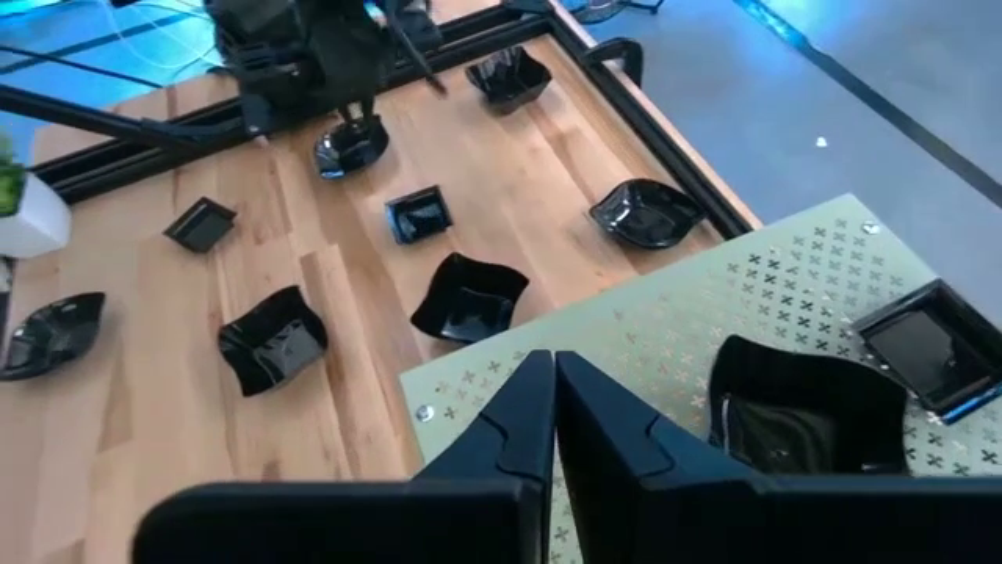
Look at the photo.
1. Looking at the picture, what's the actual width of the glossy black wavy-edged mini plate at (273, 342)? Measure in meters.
0.084 m
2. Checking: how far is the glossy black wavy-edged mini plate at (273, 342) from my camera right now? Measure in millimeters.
479 mm
